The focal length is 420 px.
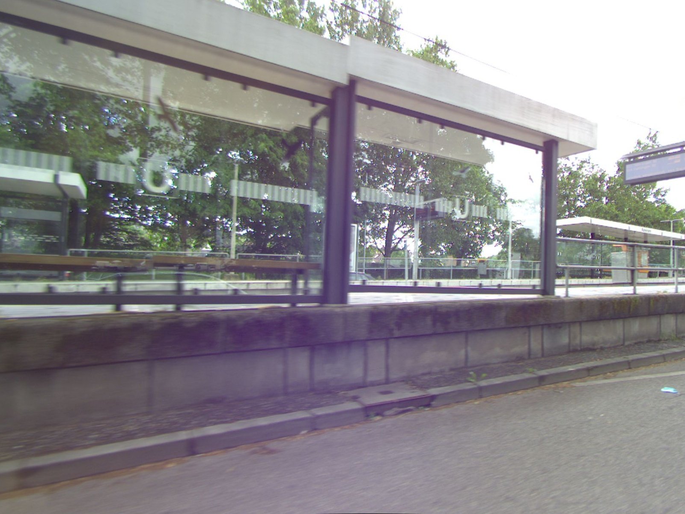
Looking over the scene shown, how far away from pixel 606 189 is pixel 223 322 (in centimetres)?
4540

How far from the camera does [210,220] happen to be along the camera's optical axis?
25146 millimetres

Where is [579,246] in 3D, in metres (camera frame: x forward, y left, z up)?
(49.91, -29.07, 1.23)

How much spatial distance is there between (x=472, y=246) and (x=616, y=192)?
56.1ft

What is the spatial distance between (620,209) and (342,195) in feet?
150

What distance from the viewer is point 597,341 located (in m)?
6.62

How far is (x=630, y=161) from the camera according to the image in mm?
10001

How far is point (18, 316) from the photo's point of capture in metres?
3.51

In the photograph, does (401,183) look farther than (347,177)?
Yes

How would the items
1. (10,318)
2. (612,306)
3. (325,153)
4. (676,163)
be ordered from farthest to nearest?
(676,163)
(612,306)
(325,153)
(10,318)

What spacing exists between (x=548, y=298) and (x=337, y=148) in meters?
3.70

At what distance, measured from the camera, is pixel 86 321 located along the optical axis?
3409mm

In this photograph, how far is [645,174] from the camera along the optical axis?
9.71 metres

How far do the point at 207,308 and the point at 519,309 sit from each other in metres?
4.01

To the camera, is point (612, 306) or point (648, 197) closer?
point (612, 306)

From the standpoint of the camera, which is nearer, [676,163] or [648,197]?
[676,163]

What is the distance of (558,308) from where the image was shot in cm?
600

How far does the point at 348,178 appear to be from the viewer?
4587 millimetres

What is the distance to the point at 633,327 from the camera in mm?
7045

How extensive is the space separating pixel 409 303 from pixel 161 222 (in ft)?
92.3

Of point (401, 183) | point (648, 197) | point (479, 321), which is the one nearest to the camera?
point (479, 321)

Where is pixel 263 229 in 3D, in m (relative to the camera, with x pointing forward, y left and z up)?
(28.10, 5.15, 1.73)

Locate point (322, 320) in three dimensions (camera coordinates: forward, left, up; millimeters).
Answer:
(4319, 204, -624)
